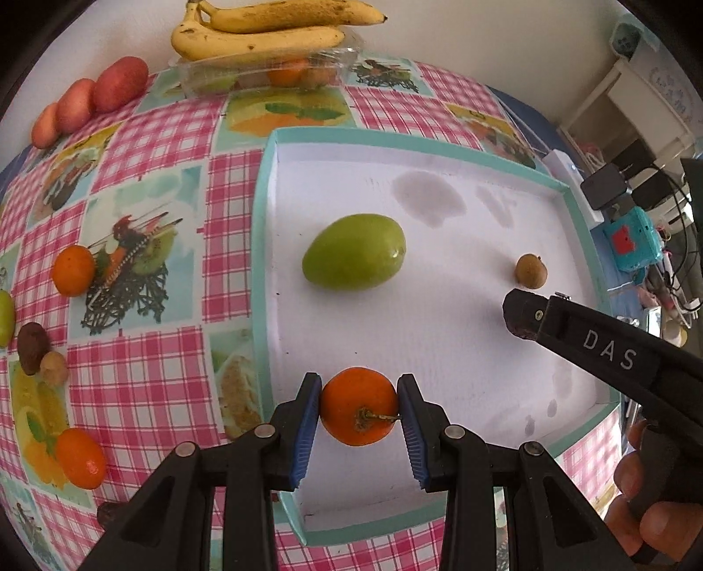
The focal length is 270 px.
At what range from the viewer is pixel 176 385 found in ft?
0.393

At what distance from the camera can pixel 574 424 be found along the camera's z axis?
6.50 inches

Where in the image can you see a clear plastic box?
(263, 73)

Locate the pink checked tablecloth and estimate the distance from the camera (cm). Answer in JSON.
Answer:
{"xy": [154, 395], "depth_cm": 11.5}

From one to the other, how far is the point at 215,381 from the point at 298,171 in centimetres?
14.0

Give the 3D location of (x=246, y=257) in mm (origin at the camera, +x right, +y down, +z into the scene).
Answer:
(-64, -30, 147)

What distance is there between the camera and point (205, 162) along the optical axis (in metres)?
0.152

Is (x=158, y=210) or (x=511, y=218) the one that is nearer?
(x=158, y=210)

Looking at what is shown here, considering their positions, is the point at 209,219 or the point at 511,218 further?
the point at 511,218

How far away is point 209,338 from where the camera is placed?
0.130 metres

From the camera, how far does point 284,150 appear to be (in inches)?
5.92

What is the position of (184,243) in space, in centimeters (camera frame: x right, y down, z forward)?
(-10.7, -4.0, 14.0)

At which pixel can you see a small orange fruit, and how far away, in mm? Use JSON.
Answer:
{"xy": [358, 406], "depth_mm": 102}

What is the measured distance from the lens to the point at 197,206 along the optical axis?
0.147m

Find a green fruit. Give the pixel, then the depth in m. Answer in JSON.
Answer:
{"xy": [353, 251], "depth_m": 0.119}

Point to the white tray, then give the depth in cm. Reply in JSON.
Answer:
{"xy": [439, 333], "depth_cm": 15.4}

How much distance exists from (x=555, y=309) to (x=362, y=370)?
9.5 cm

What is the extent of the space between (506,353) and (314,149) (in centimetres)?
18.8

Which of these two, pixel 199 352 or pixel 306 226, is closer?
pixel 199 352

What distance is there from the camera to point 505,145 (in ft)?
0.765

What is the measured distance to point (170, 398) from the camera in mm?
117

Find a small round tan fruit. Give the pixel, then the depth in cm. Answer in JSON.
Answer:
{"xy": [530, 271], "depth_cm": 16.0}

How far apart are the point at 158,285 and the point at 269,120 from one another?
0.506 feet
